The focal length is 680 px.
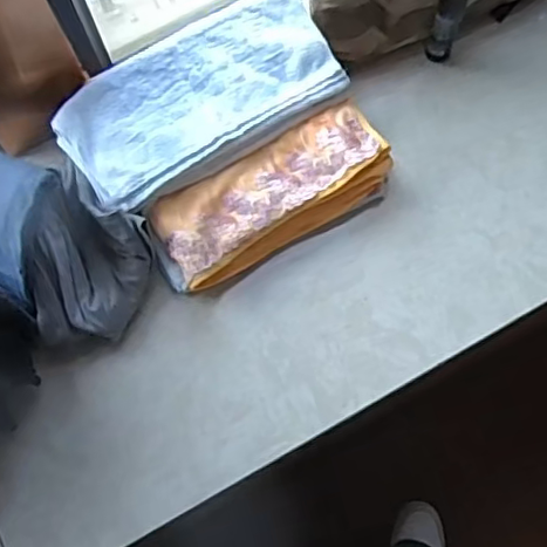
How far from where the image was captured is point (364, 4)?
98.3cm

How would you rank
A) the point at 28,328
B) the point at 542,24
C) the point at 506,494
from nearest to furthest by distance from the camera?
the point at 28,328 < the point at 542,24 < the point at 506,494

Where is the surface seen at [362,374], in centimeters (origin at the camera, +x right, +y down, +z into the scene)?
(12.0, 13.7, 93.2)

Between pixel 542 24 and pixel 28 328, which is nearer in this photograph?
pixel 28 328

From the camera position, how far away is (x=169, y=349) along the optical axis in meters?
0.95

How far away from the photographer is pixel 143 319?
0.96m

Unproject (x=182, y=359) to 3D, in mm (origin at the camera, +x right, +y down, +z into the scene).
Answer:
(-128, 120, 948)

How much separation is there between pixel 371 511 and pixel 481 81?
783mm

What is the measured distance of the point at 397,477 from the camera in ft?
4.23

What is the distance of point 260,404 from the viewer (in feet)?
3.04

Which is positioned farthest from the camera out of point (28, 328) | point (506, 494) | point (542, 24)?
point (506, 494)

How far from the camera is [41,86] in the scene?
3.529ft

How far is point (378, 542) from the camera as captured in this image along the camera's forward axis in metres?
1.27

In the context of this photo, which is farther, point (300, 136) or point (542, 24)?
point (542, 24)

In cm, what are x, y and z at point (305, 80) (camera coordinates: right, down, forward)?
(4.4, -27.5, 98.5)

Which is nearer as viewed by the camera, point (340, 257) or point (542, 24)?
point (340, 257)

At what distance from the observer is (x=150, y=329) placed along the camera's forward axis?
96.2 centimetres

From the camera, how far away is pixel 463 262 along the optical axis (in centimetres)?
97.3

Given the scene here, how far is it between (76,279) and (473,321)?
0.55 m

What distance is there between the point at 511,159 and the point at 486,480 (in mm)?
587

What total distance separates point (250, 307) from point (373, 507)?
0.55 m

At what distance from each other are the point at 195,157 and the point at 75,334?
0.29m
